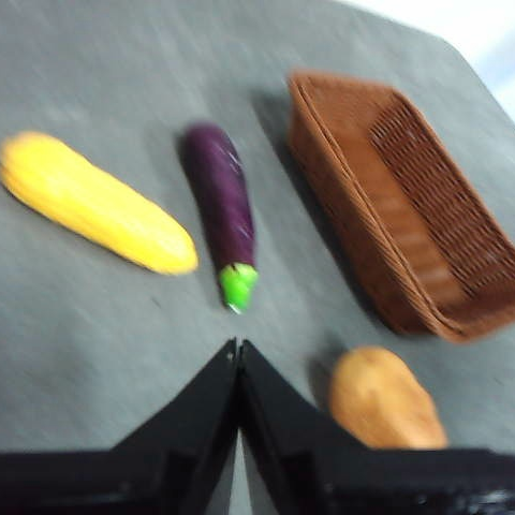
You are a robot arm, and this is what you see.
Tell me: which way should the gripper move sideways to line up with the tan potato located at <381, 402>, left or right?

Right.

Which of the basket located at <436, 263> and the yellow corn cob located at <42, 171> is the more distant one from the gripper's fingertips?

The basket.

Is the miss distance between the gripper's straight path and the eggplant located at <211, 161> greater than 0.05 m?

No.

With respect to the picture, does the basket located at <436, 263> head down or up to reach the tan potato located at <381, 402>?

Down.

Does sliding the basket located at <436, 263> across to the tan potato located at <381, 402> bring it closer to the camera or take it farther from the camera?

Closer.

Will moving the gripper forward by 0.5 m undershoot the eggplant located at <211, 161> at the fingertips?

No.

